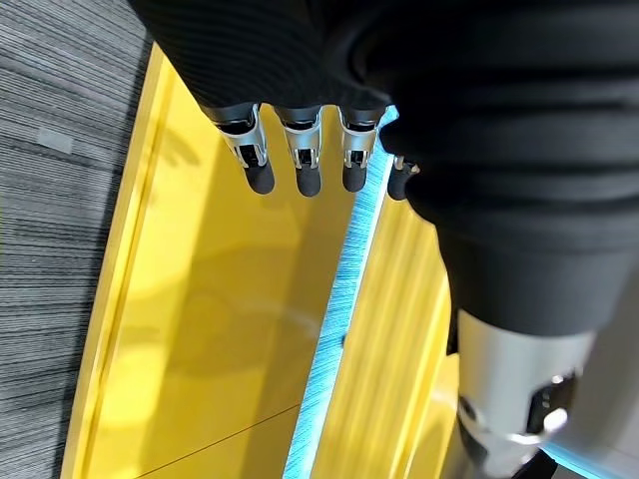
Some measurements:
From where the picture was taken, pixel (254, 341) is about 45 cm away.
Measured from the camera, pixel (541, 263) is 5 cm away.
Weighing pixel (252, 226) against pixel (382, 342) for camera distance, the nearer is pixel (382, 342).
